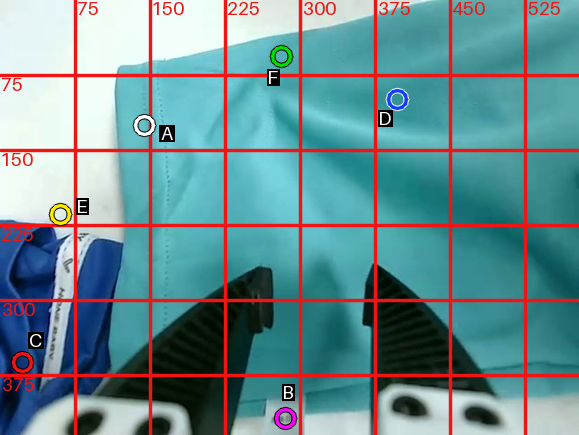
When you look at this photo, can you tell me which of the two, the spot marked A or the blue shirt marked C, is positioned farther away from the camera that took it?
the spot marked A
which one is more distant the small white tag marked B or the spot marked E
the spot marked E
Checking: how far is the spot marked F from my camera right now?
approx. 185 mm
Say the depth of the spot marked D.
approx. 170 mm
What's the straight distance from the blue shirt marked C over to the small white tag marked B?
approx. 99 mm
